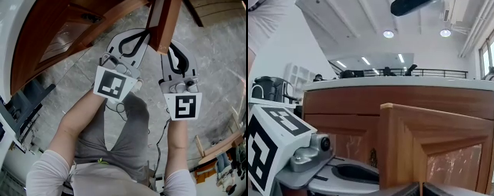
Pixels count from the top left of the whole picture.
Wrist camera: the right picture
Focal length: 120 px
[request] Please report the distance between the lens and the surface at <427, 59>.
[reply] 269 inches or so.
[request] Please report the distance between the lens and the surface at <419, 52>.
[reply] 280 inches or so.
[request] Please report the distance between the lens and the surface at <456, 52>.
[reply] 237 inches or so.
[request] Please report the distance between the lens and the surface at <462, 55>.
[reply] 225 inches or so.
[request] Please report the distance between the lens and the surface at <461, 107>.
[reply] 9 inches or so.
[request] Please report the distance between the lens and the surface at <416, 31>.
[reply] 283 inches or so.
